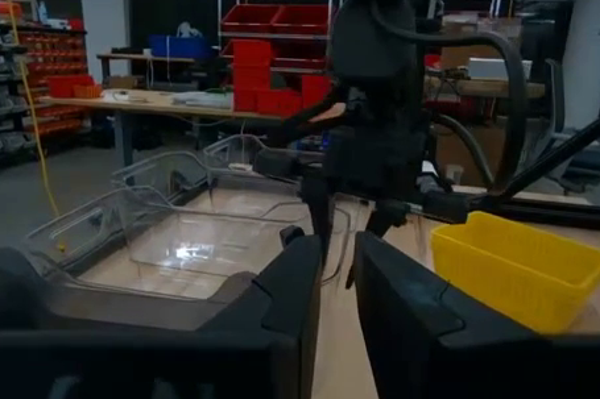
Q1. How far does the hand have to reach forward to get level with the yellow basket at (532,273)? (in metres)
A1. 0.24

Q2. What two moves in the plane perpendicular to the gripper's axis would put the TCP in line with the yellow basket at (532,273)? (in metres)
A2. 0.20 to the right, 0.16 down

